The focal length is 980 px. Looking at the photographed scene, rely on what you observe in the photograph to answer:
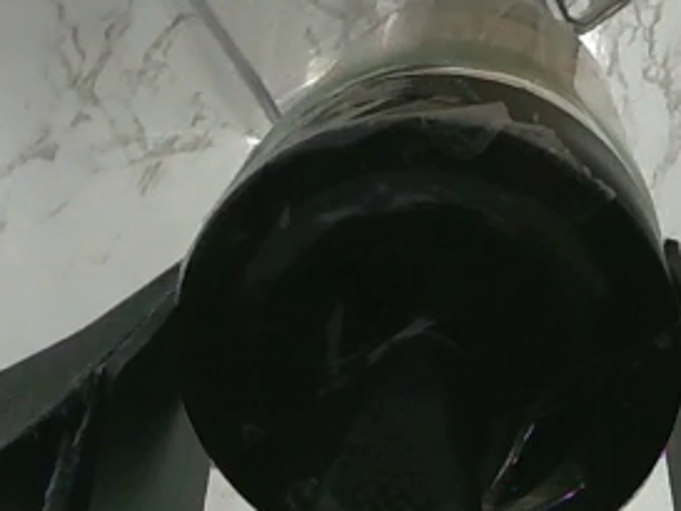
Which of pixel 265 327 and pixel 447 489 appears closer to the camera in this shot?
pixel 447 489

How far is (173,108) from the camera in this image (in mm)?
286

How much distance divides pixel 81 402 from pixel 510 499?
0.184 ft

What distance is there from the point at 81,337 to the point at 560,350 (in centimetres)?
5.4

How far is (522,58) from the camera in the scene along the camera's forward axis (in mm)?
144

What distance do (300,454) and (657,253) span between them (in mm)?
48

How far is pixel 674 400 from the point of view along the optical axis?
0.380 feet

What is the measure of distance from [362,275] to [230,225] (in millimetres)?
16

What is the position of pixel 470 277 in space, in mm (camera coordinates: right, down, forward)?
(15, 3, 111)

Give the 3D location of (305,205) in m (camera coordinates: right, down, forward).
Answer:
(-0.004, -0.006, 0.111)

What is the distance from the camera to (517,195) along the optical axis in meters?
0.11

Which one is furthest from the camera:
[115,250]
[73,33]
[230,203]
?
[115,250]

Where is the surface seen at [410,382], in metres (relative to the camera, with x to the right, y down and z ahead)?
(0.007, 0.013, 0.101)

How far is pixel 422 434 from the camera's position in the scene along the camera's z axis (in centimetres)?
9.5

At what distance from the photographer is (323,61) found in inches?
11.70

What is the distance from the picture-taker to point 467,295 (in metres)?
0.11

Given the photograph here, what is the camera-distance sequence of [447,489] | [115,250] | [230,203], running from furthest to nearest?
[115,250], [230,203], [447,489]

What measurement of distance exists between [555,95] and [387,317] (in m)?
0.04

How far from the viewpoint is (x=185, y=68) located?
284 millimetres

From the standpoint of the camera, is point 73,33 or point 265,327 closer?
point 265,327

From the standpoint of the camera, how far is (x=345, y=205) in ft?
0.36

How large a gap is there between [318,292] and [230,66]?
18.6 centimetres
